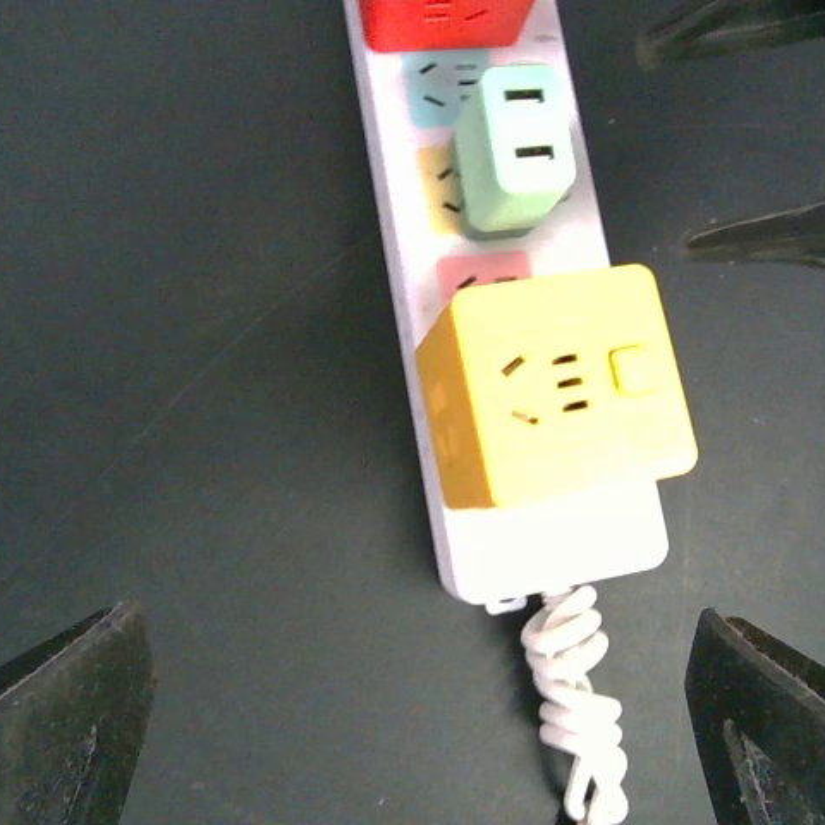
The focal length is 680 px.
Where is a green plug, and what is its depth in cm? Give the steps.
Position in the image: (514, 146)
Endpoints: (502, 65), (524, 232)
Size in pixels = √((524 − 502)² + (232 − 65)²) = 168 px
Actual size ≈ 5.3 cm
Distance from the camera = focal length × actual size / size in pixels = 680 × 5.3 / 168 = 21.5 cm
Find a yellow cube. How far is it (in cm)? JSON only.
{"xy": [562, 387], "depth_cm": 18.1}
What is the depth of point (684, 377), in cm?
28.1
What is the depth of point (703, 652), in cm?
9.0
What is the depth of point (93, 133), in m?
0.25
